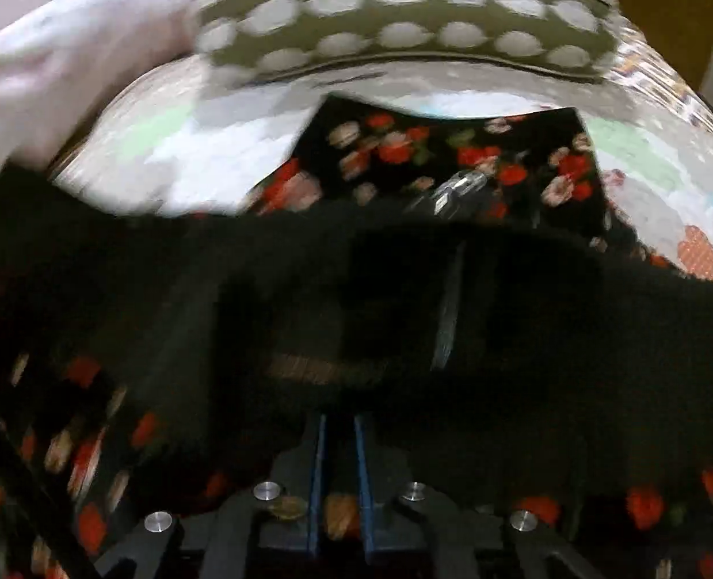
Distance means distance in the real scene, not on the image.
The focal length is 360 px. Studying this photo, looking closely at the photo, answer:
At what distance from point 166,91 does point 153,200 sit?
22.6cm

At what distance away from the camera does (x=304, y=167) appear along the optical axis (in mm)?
170

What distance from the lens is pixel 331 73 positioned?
27.4cm

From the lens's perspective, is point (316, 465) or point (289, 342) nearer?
point (316, 465)

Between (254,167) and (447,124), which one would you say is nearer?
(447,124)

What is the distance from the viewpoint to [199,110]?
10.94 inches

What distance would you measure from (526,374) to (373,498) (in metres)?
0.065

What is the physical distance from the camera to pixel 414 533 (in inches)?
2.34

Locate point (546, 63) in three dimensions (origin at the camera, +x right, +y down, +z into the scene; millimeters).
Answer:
(175, -214, 243)

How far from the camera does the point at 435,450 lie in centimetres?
10.0

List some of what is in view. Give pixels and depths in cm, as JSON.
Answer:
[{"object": "garment", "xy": [461, 159], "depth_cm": 16.9}]

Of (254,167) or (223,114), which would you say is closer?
(254,167)

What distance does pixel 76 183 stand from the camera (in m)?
0.253

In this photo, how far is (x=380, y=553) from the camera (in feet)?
0.181

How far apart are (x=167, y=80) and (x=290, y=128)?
0.901 feet

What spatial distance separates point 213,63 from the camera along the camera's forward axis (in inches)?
9.97

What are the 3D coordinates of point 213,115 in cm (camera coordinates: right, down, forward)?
(-12.2, -15.6, 26.7)

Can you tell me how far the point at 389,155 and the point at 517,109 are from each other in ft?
0.449
